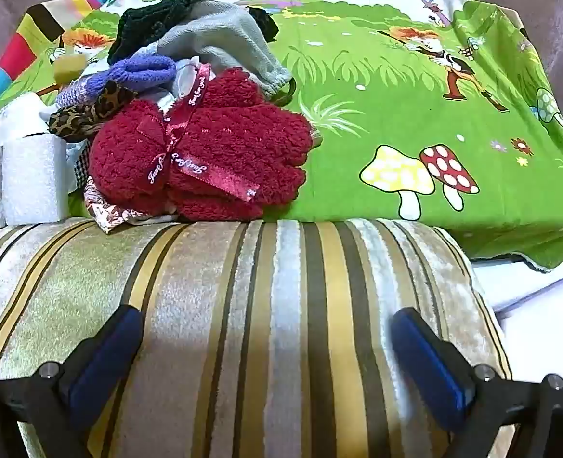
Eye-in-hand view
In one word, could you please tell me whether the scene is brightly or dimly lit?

Brightly

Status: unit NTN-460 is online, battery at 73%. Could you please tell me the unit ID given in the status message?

The unit ID is NTN-460.

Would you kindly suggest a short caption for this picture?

A gripper faces a striped, padded surface beside a pile of soft items on a green cartoon-print cloth.

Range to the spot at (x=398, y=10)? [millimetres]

467

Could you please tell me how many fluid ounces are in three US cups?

There are 24 US fluid ounces in three US cups.

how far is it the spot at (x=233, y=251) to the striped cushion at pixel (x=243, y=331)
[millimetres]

41

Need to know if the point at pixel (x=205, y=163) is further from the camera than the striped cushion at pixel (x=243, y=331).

yes

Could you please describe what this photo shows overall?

A striped, padded surface fills the foreground, with the dark jaws of a gripper reaching in at the lower left and right. Behind it is a bright green cloth printed with mushrooms, flowers and cartoon figures. On the left of the cloth sits a pile of soft items, including a fluffy dark red bundle tied with ribbon.

